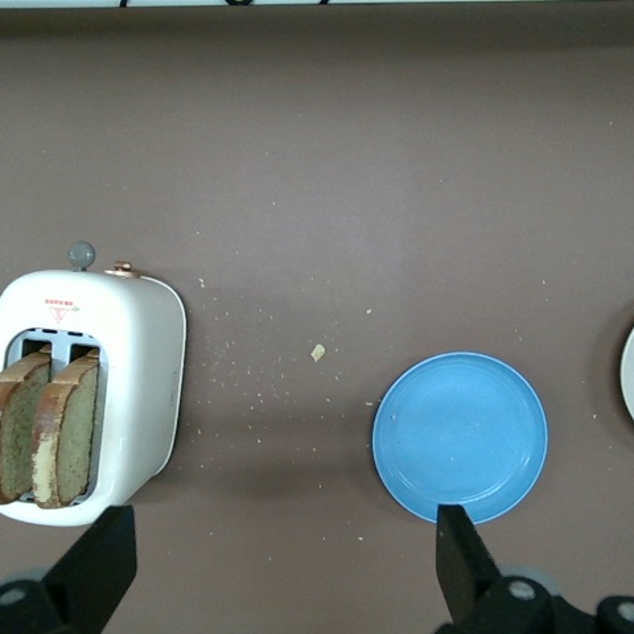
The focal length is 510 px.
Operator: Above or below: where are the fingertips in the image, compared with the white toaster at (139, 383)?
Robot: below
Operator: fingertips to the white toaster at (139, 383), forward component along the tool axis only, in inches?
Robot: 11.2
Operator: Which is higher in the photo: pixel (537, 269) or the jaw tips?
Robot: pixel (537, 269)
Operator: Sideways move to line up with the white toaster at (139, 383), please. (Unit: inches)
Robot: left 5.9
